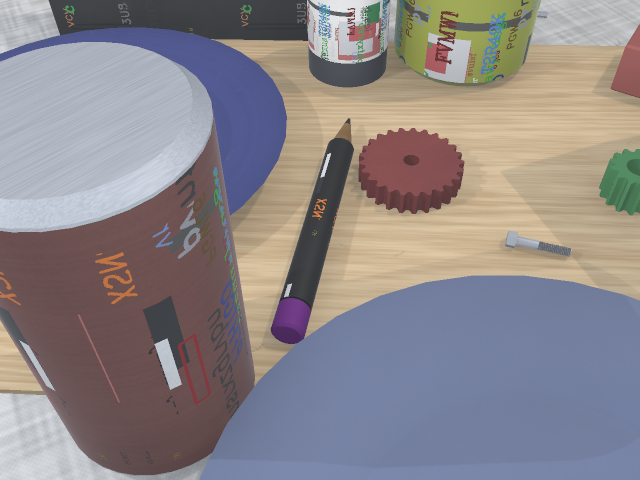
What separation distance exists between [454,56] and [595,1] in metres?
0.150

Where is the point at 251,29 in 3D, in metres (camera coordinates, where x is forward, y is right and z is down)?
(0.398, -0.041, -0.125)

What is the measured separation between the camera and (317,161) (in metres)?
0.324

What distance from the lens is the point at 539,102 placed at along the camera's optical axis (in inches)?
13.94

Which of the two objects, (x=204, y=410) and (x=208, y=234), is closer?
(x=208, y=234)

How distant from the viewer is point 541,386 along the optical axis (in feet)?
0.762

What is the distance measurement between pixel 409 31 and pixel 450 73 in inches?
1.22

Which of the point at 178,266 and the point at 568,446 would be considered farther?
the point at 568,446

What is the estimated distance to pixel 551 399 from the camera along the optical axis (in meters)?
0.230

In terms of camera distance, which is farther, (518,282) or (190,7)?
(190,7)

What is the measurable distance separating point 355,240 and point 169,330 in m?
0.135

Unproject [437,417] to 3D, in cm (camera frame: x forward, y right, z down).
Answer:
(22.6, 4.0, 6.0)

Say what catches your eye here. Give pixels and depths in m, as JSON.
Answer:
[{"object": "marker", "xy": [313, 241], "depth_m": 0.270}, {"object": "gear", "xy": [410, 170], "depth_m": 0.302}]

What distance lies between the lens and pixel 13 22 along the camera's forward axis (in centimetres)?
42.5

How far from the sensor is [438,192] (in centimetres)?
29.3

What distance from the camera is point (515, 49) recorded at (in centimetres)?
35.0

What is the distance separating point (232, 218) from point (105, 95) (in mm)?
147

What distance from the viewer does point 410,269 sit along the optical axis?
27.6 centimetres
